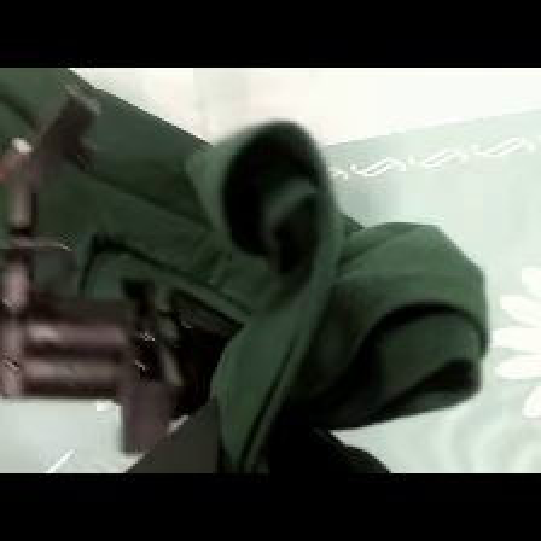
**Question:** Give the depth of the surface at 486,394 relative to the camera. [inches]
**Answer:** approx. 13.6 in

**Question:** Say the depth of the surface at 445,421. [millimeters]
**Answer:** approx. 356 mm

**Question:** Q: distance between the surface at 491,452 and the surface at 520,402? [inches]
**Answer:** approx. 1.5 in

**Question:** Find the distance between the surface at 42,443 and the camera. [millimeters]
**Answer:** approx. 483 mm

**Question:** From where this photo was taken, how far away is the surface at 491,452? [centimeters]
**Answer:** approx. 34.9 cm

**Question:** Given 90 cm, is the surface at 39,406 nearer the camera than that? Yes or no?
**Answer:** yes

